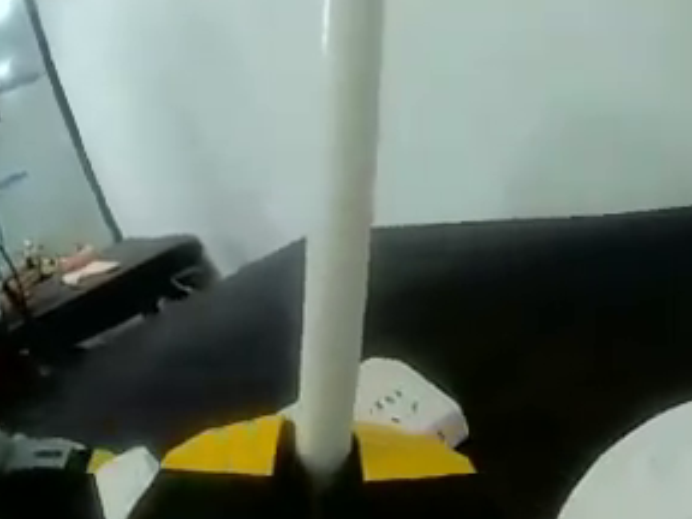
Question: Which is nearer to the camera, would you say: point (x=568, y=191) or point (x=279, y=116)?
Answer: point (x=568, y=191)

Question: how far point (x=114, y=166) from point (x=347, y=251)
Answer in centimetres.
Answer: 212.2

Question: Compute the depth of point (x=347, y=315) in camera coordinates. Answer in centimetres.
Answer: 8.3

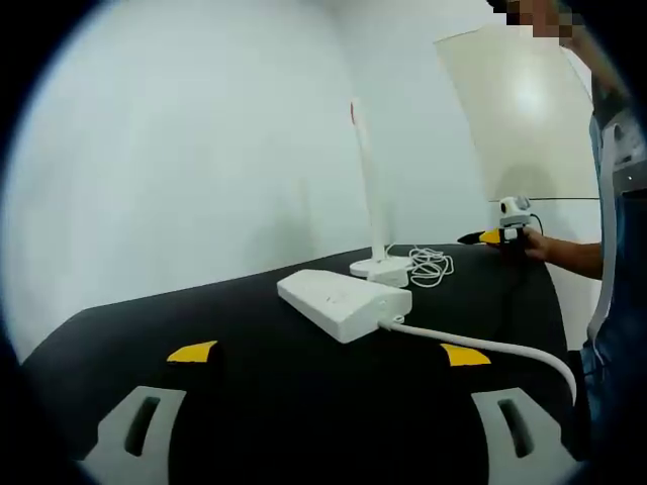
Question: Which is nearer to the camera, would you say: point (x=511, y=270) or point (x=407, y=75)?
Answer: point (x=511, y=270)

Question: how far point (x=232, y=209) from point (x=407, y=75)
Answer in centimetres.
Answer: 89.7

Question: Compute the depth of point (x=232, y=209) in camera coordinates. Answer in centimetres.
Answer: 56.1

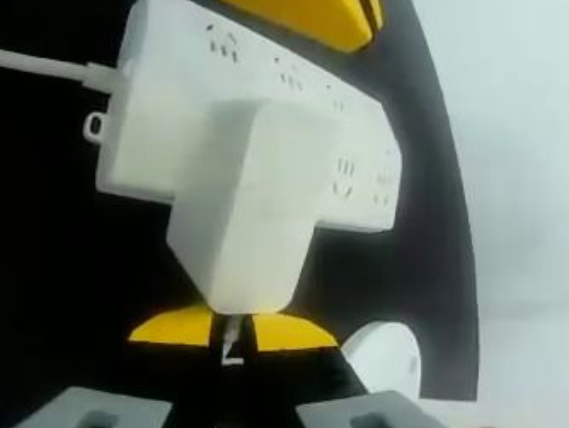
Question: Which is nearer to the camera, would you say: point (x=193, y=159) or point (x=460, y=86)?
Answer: point (x=193, y=159)

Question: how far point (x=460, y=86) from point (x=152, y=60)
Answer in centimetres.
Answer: 49.0

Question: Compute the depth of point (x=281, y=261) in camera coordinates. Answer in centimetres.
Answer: 11.0

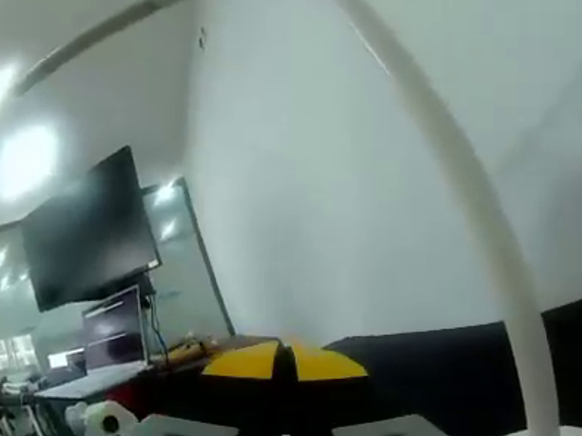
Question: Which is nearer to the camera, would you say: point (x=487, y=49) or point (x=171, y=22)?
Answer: point (x=487, y=49)

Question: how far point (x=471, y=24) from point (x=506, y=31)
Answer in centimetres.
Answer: 6.1

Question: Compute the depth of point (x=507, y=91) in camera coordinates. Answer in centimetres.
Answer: 32.1

